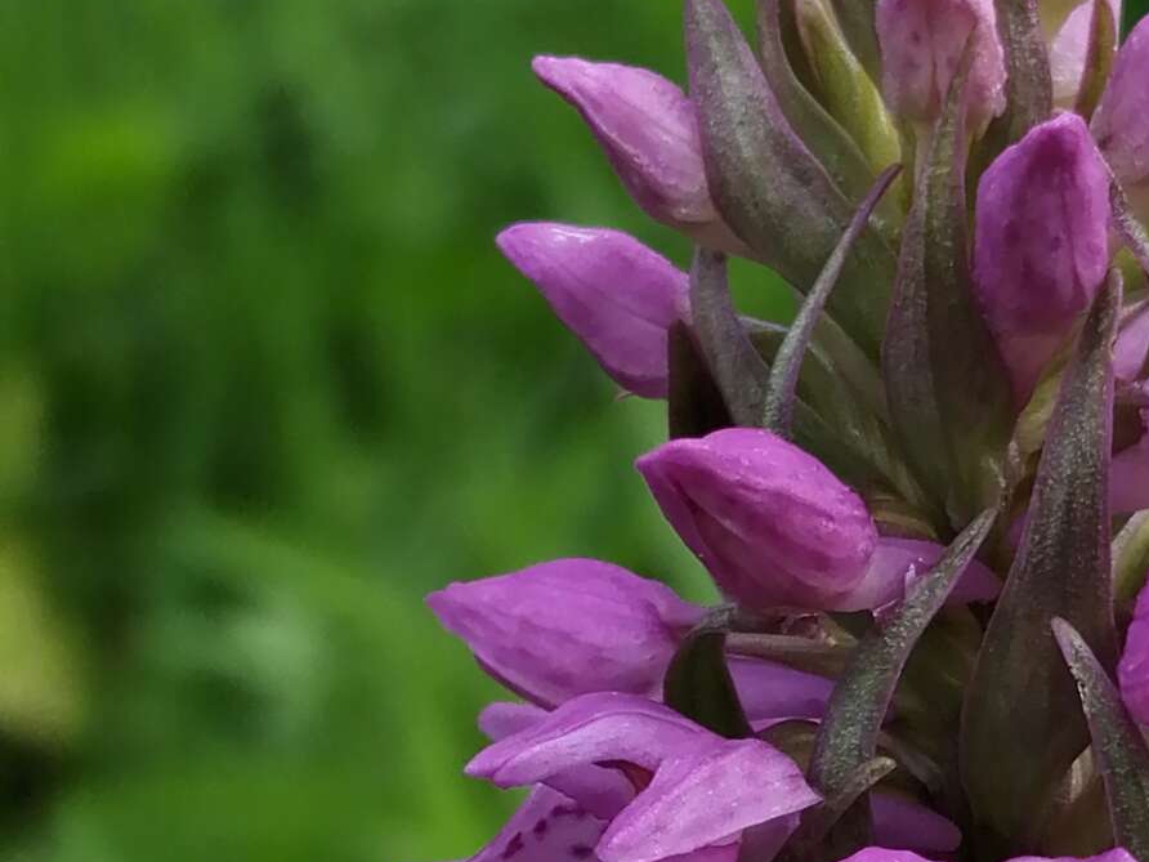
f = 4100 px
Length of the slender green leaf at pixel (1049,593)?
=> 0.7 in
